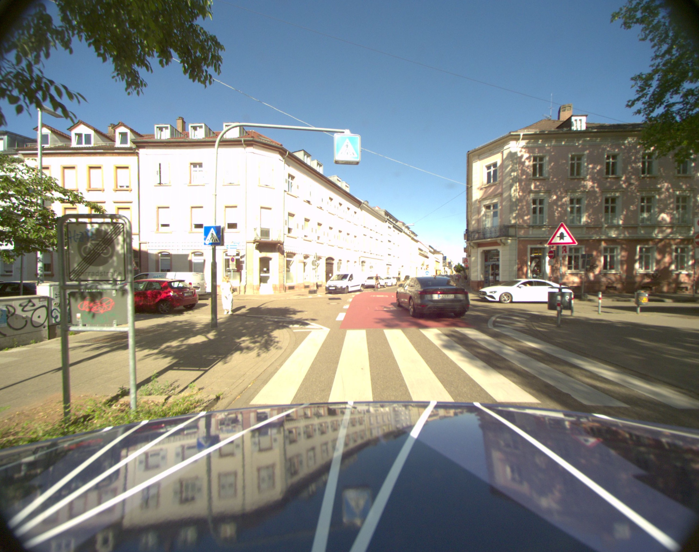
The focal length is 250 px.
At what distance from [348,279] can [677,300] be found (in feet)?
75.6

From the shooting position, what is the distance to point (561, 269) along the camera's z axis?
1865 centimetres

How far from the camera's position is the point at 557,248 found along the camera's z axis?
7.91 metres

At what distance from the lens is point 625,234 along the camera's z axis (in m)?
18.5

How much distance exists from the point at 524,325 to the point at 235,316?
1111 cm

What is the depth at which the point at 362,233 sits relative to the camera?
121 ft

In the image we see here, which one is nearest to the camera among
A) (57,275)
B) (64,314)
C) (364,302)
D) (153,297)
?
(57,275)

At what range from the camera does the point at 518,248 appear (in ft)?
61.3

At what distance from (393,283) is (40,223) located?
109 ft

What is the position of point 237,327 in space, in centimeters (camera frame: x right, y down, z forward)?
(-370, 160, 801)

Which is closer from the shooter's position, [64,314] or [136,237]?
[64,314]

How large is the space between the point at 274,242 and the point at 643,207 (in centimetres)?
2815

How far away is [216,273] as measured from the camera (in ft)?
64.7

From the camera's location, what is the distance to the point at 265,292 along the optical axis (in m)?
20.0

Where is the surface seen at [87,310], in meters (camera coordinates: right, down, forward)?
(-6.93, 0.84, 6.45)

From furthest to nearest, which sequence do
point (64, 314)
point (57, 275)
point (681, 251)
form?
point (681, 251)
point (64, 314)
point (57, 275)

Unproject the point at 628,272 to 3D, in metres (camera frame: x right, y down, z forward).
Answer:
(20.89, -0.50, 18.46)

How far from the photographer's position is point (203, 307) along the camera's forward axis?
13.2 metres

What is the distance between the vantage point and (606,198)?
60.2 ft

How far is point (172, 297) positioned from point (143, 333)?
155 inches

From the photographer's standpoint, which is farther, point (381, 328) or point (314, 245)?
point (314, 245)

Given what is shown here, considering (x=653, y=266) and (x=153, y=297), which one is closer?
(x=153, y=297)

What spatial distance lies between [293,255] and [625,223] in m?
26.3
